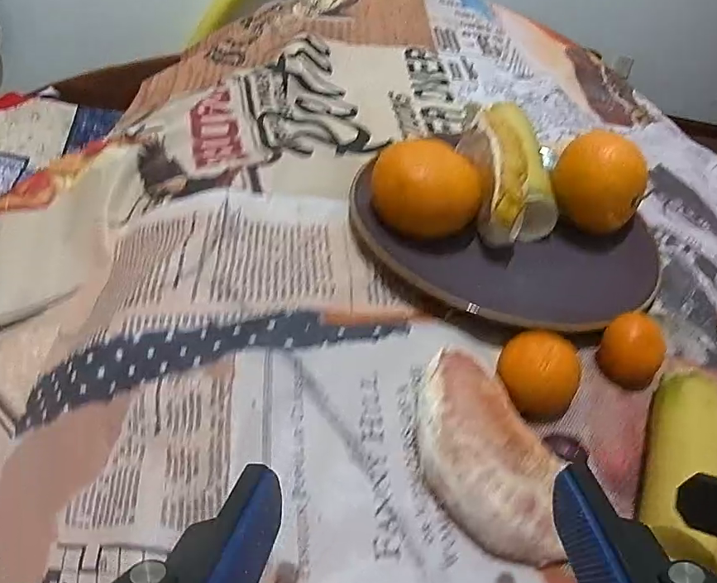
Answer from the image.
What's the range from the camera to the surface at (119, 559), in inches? The surface at (119, 559) lies at roughly 6.1 in from the camera.
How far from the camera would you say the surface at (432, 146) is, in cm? From where the picture was taken, the surface at (432, 146) is about 27.5 cm away.
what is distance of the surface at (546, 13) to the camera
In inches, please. The estimated depth of the surface at (546, 13) from the camera is 57.2 in.
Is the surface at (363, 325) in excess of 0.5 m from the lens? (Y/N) N.
